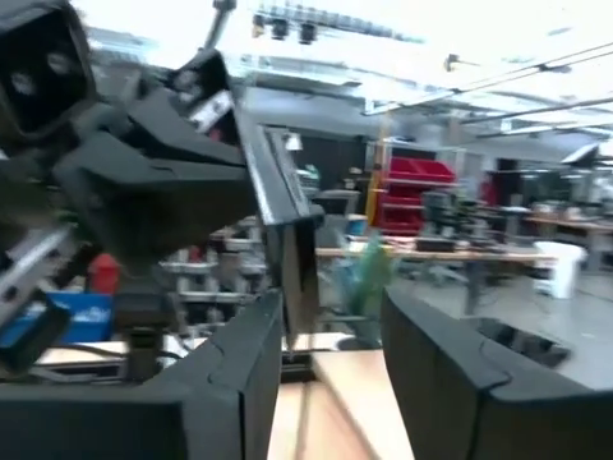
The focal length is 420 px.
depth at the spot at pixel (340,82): 520 centimetres.
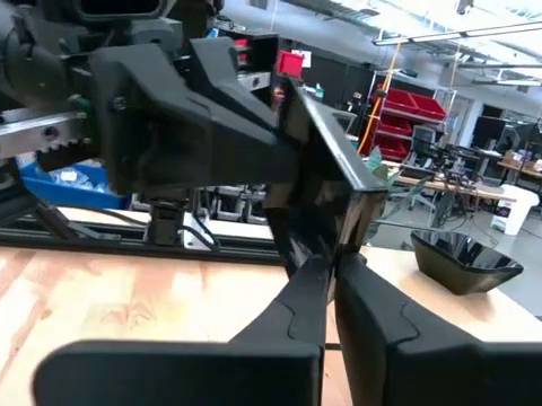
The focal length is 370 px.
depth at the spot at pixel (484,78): 495 centimetres.
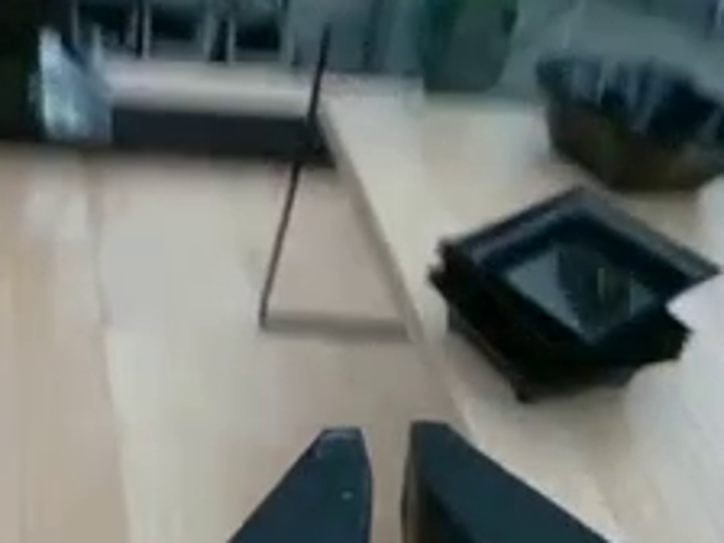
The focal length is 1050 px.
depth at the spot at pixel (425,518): 9 centimetres.
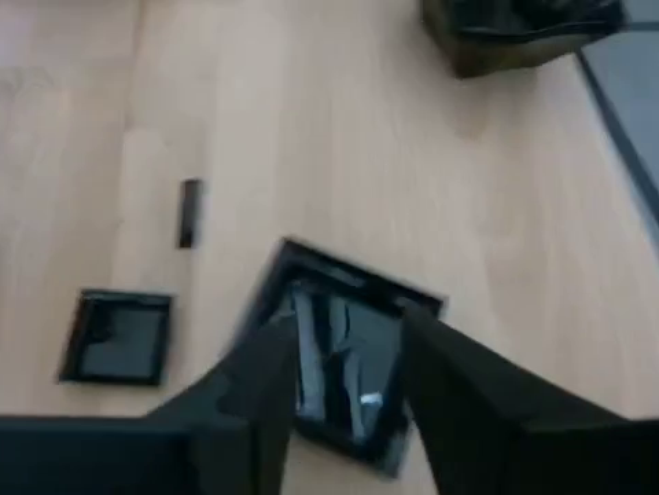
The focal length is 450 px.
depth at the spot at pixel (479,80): 46 centimetres.
